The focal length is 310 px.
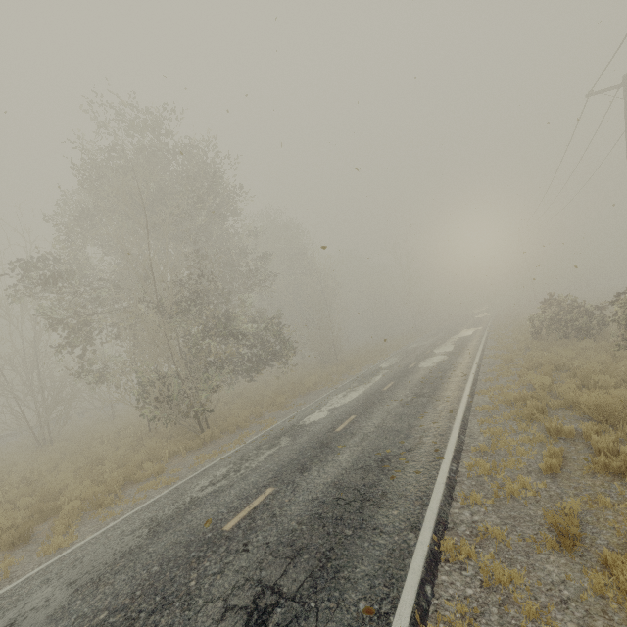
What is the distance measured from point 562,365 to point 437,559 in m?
11.8

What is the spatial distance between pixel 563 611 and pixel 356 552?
100 inches

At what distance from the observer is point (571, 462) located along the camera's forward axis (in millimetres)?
6293

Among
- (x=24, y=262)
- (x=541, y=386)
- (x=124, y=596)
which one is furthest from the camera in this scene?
(x=24, y=262)

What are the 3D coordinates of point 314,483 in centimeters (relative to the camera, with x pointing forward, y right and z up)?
(717, 3, -389)

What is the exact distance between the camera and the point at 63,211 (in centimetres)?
1756

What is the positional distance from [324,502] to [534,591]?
3539 millimetres

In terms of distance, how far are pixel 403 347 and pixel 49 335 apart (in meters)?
30.2

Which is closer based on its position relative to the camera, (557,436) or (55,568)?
(55,568)

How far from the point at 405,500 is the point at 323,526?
63.5 inches

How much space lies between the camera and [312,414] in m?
13.3

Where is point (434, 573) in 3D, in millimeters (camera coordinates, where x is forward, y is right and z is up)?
(4312, 1664, -3578)

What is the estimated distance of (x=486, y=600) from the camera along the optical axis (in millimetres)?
3857

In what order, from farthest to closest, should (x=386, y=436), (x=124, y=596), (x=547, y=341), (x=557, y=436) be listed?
(x=547, y=341), (x=386, y=436), (x=557, y=436), (x=124, y=596)

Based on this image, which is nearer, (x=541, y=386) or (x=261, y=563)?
(x=261, y=563)

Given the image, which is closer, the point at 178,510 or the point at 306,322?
the point at 178,510

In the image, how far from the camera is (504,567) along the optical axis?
425 cm

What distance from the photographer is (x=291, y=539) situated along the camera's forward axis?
5.39 meters

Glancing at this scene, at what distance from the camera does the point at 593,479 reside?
565cm

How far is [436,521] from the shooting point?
523cm

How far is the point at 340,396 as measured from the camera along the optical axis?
15.6 meters
